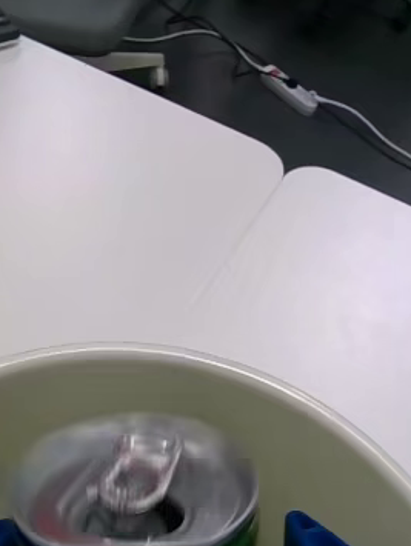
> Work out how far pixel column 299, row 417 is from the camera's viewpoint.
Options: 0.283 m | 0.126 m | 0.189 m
0.189 m
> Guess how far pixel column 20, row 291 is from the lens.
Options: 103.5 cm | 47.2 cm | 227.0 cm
47.2 cm
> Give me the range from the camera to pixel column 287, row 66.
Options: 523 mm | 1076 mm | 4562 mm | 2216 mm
2216 mm
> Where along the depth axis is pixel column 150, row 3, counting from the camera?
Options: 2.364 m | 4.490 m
2.364 m
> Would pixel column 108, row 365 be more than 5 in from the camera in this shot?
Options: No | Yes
Yes
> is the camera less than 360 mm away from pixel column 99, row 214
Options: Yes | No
No
